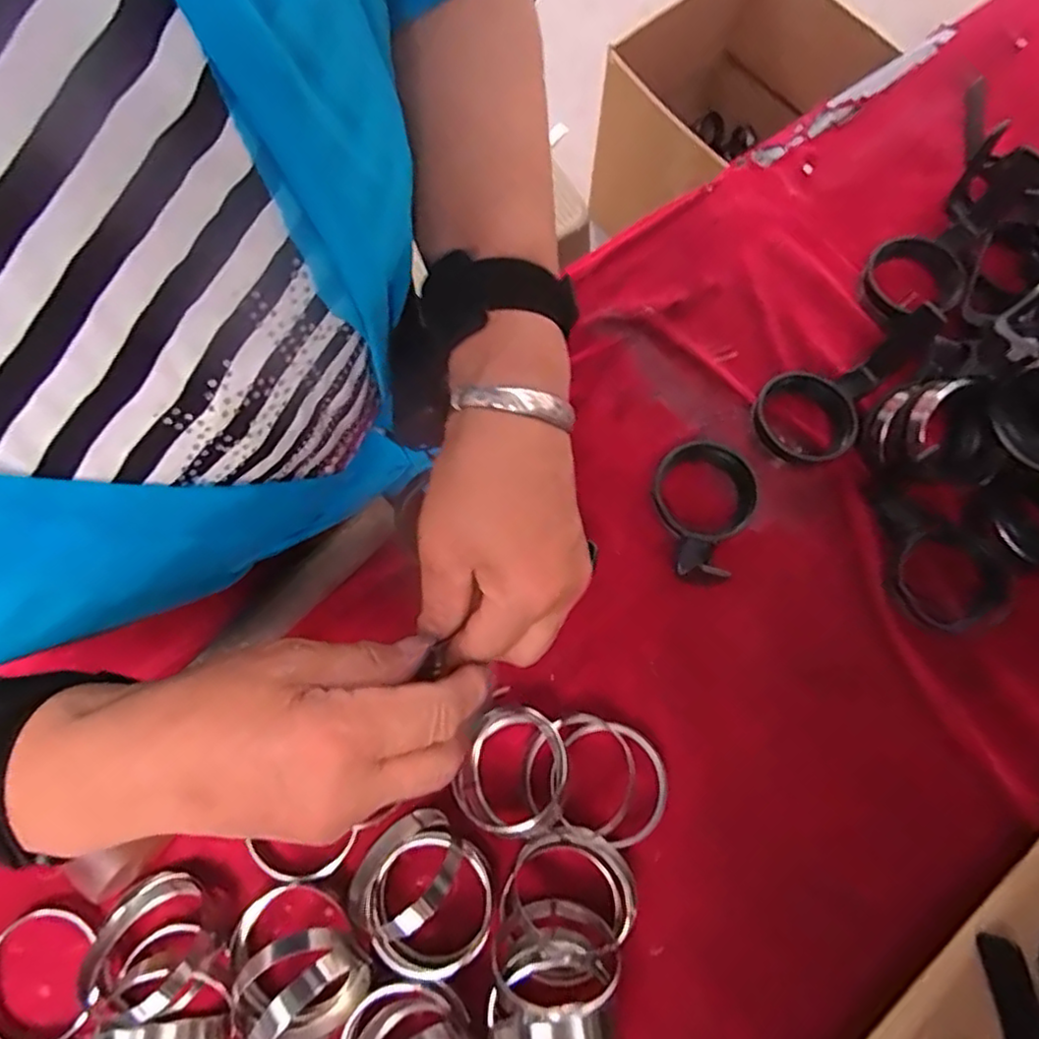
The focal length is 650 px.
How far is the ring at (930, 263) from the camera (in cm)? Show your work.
Endpoints: (860, 280), (965, 280)
Physical span: about 8.4 cm
Span in pixels = 965 - 860 = 105 px
Depth = focal length * physical span / span in pixels = 650 * 8.4 / 105 = 52.0 cm
